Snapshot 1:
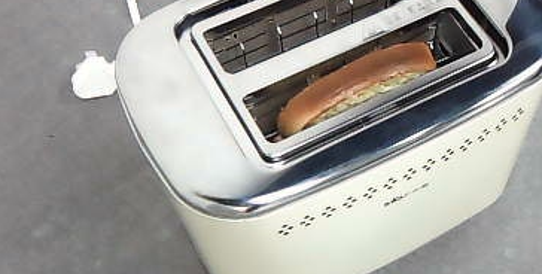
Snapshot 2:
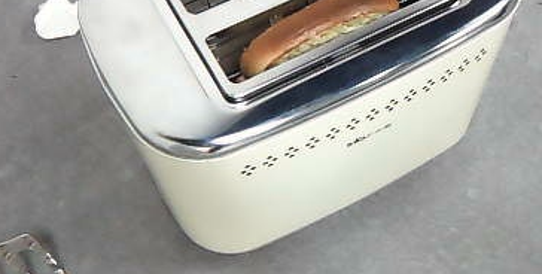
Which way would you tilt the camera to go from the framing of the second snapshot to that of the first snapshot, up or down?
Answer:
Up
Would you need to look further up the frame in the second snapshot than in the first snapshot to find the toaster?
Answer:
Yes
